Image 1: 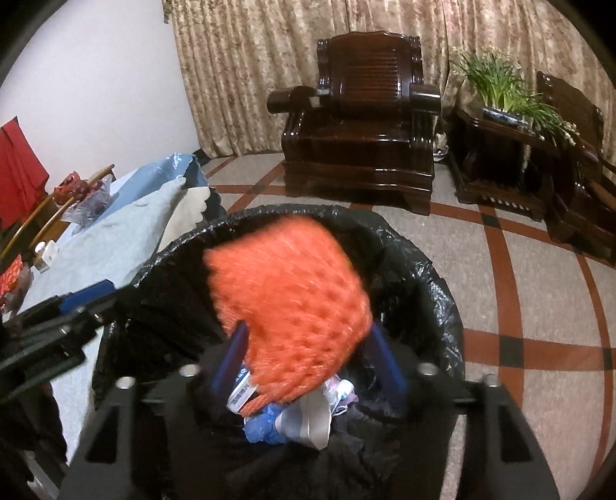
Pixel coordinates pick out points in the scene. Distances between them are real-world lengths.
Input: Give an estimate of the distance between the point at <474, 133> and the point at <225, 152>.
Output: Looks like 2255 millimetres.
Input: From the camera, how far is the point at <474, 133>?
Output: About 819 millimetres.
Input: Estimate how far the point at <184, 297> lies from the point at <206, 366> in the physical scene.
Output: Close to 228 millimetres.
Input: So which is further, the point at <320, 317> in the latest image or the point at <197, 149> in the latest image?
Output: The point at <197, 149> in the latest image is further away.
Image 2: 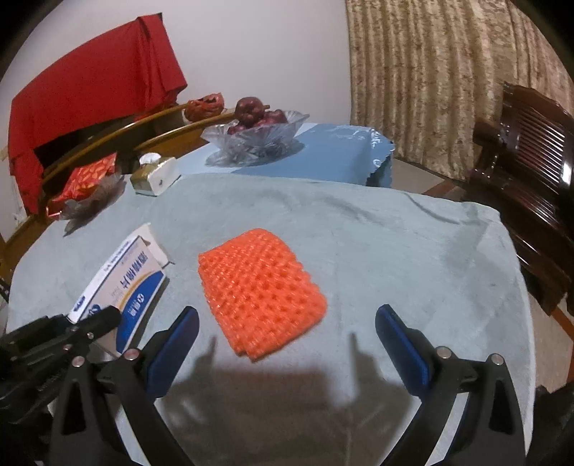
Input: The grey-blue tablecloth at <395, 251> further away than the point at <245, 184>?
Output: No.
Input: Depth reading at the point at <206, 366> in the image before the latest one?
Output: It's 80 millimetres away.
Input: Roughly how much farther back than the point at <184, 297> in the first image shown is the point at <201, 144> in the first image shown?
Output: It's 1939 millimetres deeper.
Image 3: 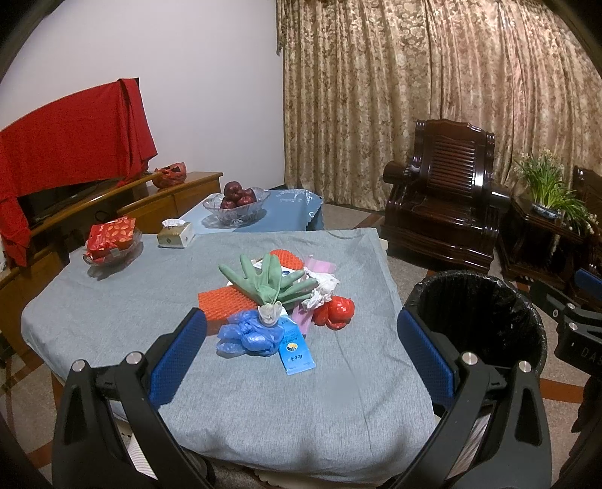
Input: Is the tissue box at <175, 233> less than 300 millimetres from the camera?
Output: No.
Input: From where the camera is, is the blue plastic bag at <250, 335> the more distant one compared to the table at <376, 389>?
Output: Yes.
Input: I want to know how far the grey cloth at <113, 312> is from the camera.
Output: Roughly 413 millimetres from the viewpoint.
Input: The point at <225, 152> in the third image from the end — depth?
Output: Roughly 2203 millimetres from the viewpoint.
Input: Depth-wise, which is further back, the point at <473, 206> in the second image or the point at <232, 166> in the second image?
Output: the point at <232, 166> in the second image
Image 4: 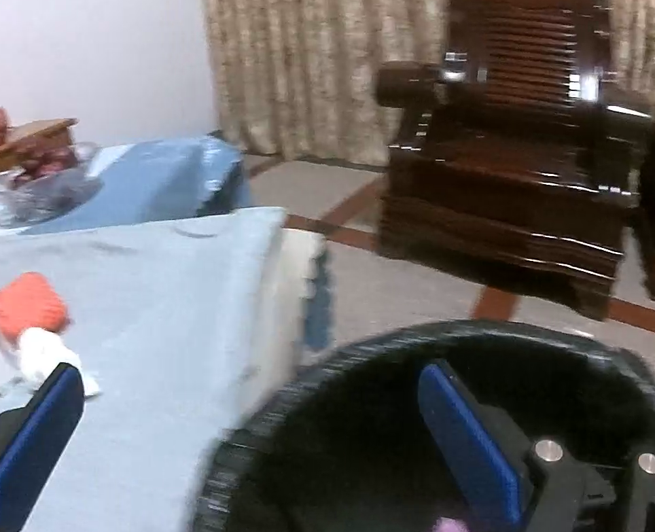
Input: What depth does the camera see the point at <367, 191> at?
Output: The camera is 1900 millimetres from the point at <367, 191>.
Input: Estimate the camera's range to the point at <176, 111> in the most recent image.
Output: The camera is 2225 millimetres from the point at <176, 111> in the most recent image.
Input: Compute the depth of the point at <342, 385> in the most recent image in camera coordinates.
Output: 284 millimetres.
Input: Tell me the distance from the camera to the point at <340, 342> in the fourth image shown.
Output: The depth is 1070 millimetres.
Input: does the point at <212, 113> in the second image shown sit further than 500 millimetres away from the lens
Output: Yes.
